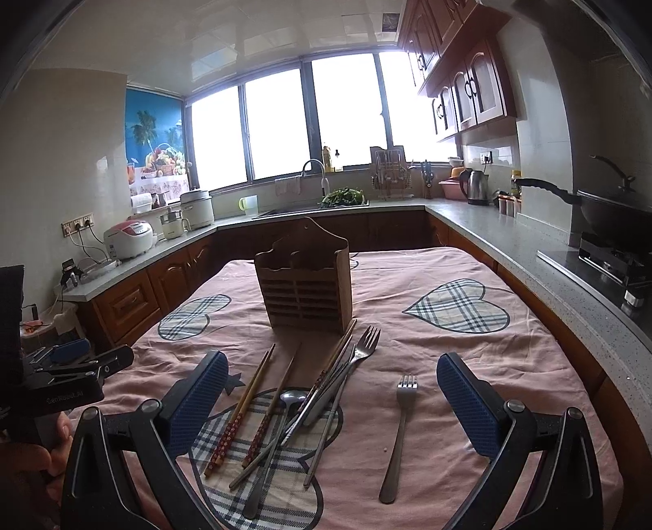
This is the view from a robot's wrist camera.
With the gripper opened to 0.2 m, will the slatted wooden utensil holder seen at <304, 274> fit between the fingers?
yes
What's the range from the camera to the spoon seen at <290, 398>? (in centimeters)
28.1 cm
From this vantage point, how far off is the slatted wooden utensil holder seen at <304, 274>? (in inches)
15.2 in
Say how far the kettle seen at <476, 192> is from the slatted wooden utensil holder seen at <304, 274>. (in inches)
56.3 in
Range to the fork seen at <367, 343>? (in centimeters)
37.2 cm
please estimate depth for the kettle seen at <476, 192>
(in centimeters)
131.3 cm
